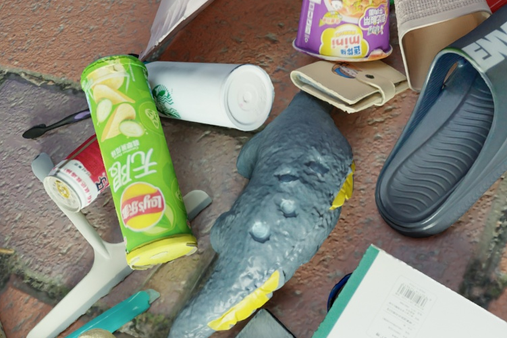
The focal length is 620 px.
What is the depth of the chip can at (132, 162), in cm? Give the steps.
Opposite edges: (106, 56), (167, 262)
True size parallel to the image plane ≈ 22.3 cm
Size in the image = sqrt((167 - 106)^2 + (262 - 56)^2) = 215 px
Distance = focal length * true size / size in the image = 620 * 22.3 / 215 = 64.3 cm
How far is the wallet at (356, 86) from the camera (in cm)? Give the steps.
Opposite edges: (293, 84), (408, 83)
True size parallel to the image plane ≈ 11.9 cm
Size in the image = sqrt((408 - 293)^2 + (84 - 83)^2) = 115 px
Distance = focal length * true size / size in the image = 620 * 11.9 / 115 = 64.2 cm
